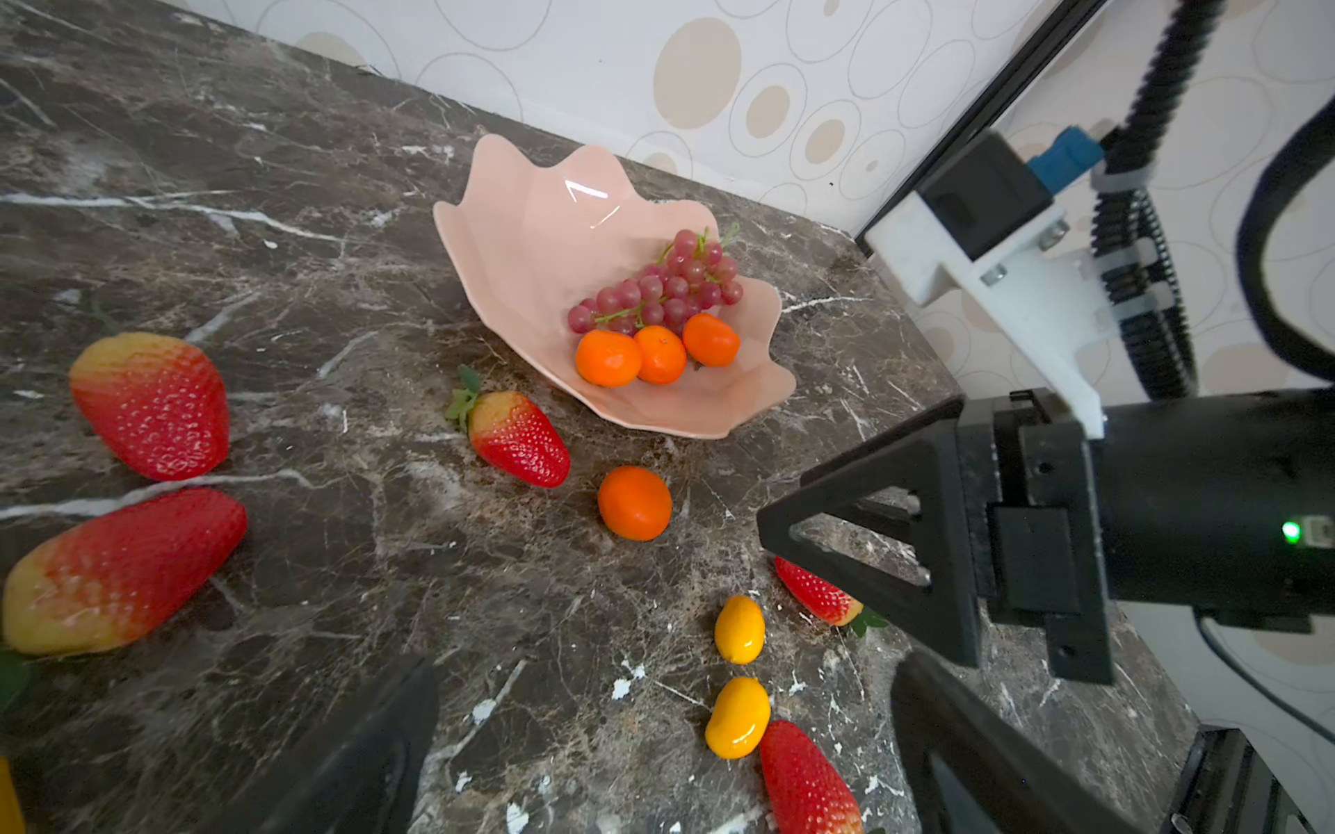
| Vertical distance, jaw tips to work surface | 6 inches. |
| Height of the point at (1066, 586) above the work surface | 7 inches. |
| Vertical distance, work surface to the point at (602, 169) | 2 inches. |
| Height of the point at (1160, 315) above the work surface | 9 inches. |
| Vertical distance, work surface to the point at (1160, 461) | 8 inches. |
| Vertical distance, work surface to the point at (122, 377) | 1 inch. |
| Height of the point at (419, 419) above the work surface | 0 inches. |
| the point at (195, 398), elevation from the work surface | 1 inch. |
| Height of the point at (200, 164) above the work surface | 0 inches. |
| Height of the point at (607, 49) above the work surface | 3 inches. |
